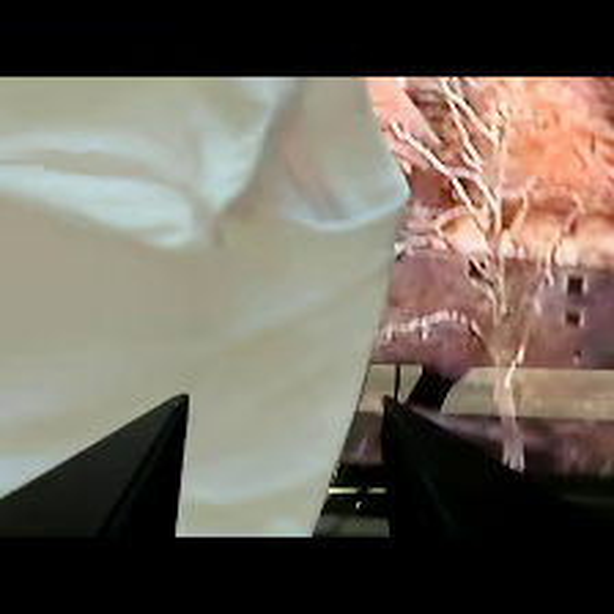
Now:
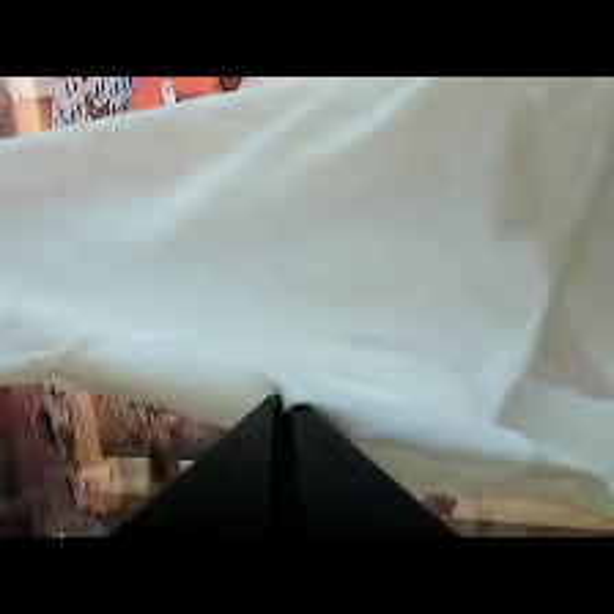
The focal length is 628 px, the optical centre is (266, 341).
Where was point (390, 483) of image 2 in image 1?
on the gripper
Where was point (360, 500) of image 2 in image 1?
on the gripper
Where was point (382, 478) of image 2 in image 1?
on the gripper
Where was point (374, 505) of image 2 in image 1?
on the gripper
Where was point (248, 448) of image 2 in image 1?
on the gripper
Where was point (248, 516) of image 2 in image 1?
on the gripper
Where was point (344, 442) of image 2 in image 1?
on the gripper
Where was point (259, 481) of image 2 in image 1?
on the gripper
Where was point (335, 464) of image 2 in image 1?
on the gripper
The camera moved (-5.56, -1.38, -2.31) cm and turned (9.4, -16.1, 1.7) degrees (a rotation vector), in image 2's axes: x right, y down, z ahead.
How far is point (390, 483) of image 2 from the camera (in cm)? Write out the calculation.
Match in image 1: it moves with the camera, so can't triangulate
Depth ≈ 11.4 cm
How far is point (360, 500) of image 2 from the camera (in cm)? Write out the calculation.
Match in image 1: it moves with the camera, so can't triangulate
Depth ≈ 10.7 cm
